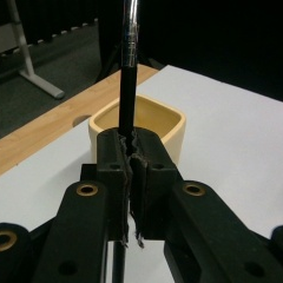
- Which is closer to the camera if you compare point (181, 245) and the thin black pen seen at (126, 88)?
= point (181, 245)
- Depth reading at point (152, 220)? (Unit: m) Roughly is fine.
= 0.08
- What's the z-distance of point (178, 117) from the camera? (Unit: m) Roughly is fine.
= 0.28
